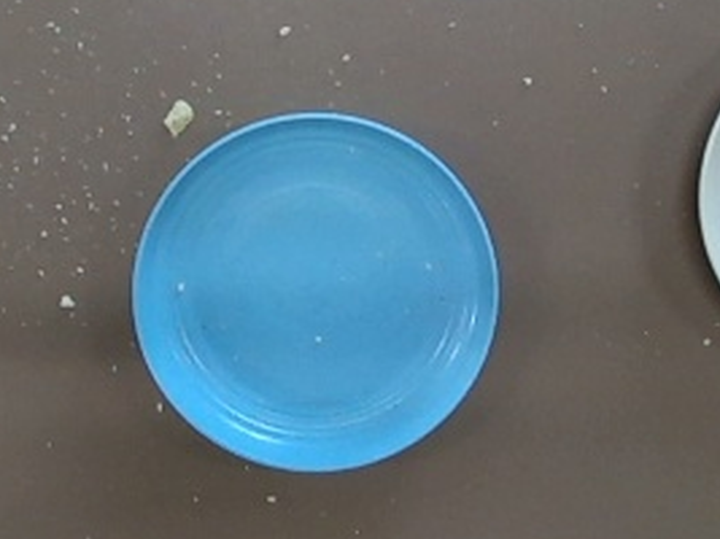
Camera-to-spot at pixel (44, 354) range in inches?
23.2
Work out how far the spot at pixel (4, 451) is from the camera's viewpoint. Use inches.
23.6
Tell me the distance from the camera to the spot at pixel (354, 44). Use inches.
22.4
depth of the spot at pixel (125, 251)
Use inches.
22.9
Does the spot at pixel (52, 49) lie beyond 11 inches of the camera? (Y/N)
Y.
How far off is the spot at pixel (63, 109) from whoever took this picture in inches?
22.2
